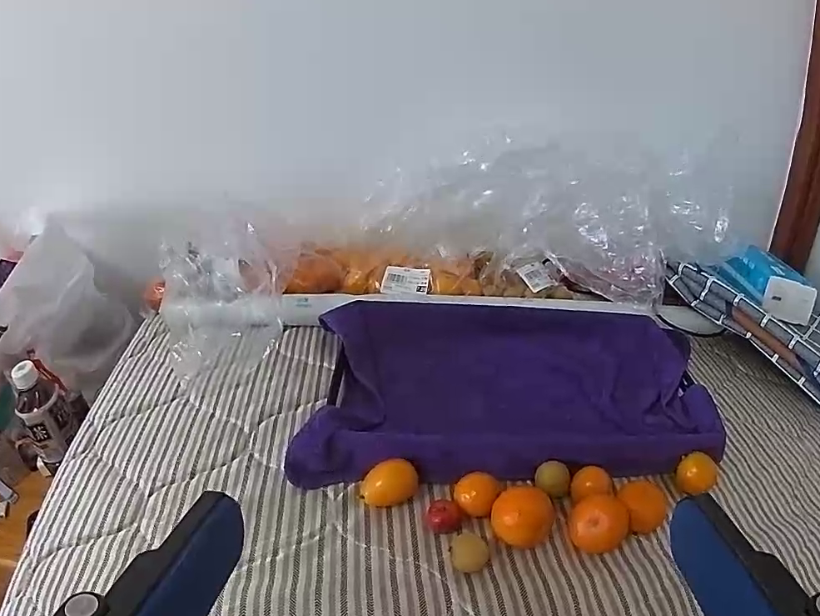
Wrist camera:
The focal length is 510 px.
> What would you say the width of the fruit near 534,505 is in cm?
4.3 cm.
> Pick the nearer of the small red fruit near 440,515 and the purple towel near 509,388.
The small red fruit.
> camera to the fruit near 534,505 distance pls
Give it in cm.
32.0 cm.
